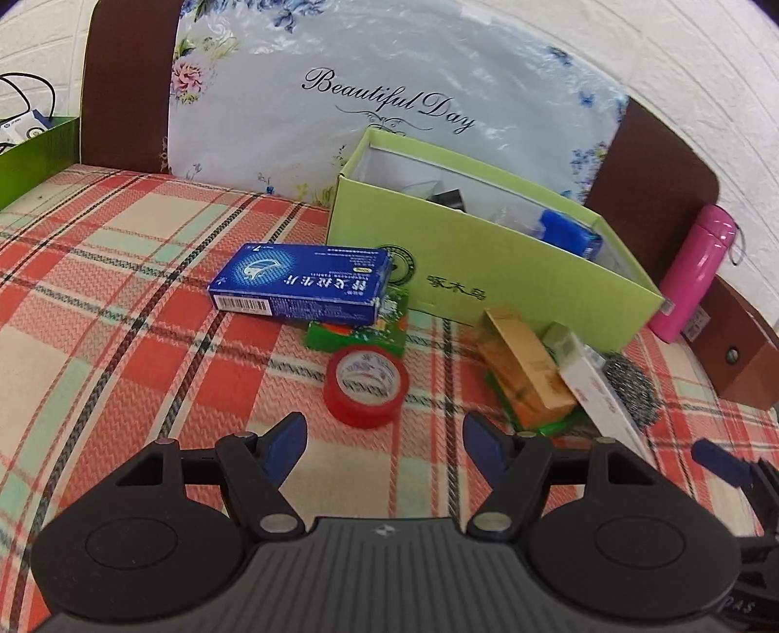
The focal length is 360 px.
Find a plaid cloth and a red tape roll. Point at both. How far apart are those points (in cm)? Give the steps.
Plaid cloth: pixel (117, 352), depth ≈ 17.4 cm
Red tape roll: pixel (366, 383), depth ≈ 19.4 cm
Offset across the image ≈ 15.2 cm
Depth offset = 19.4 - 17.4 = 2.0 cm
Total distance = sqrt(offset across the image^2 + depth offset^2) = sqrt(15.2^2 + 2.0^2) = 15.3 cm
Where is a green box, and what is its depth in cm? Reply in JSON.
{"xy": [461, 264], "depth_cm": 24.2}
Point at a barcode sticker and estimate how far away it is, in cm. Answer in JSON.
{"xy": [255, 306], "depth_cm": 21.3}
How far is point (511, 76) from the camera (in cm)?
27.3
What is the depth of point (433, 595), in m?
0.04
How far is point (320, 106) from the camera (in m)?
0.31
